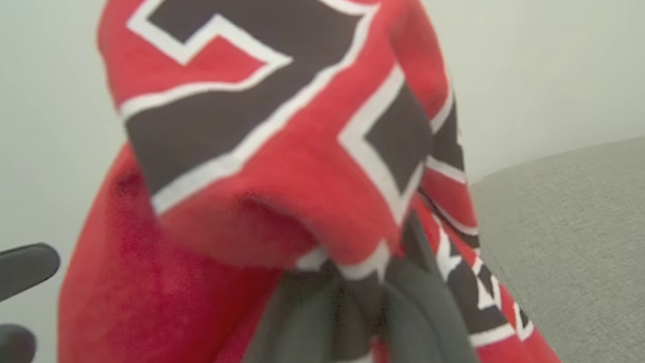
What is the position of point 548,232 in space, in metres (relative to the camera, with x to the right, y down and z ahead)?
(0.180, 0.040, 0.400)

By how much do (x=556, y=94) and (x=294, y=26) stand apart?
2.002 feet

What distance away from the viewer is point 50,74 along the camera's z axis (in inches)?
22.73

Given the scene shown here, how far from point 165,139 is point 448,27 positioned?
55.3 centimetres

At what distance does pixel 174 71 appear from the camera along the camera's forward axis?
7.8 centimetres

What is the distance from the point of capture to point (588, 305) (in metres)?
0.32

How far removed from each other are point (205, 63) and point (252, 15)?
0.01 metres

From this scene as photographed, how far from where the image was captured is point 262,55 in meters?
0.08

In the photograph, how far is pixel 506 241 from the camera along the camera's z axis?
42.1 centimetres

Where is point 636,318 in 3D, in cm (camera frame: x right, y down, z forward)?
(19.0, 8.3, 29.6)

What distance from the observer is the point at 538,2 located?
568mm

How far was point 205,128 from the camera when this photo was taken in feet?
0.23

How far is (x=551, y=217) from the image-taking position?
1.358ft

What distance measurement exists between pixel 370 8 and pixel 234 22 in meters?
0.02

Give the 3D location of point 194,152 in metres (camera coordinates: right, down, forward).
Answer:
(-0.016, -0.004, 0.069)

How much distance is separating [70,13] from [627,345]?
571 mm

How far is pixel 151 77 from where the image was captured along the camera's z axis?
78 millimetres
